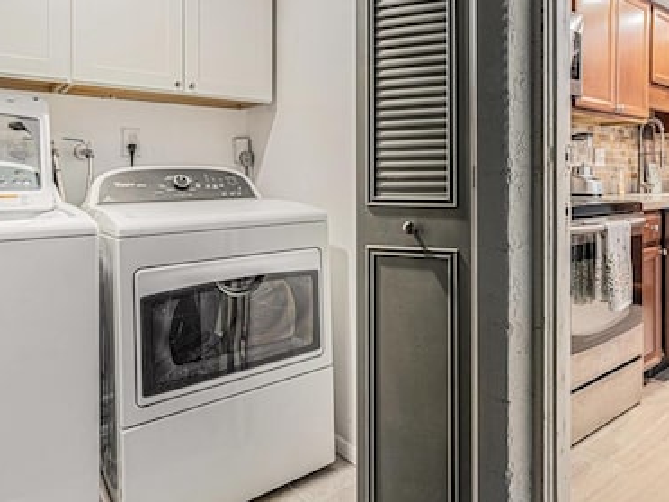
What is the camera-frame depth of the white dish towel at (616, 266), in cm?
209.6
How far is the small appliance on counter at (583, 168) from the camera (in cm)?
298.2
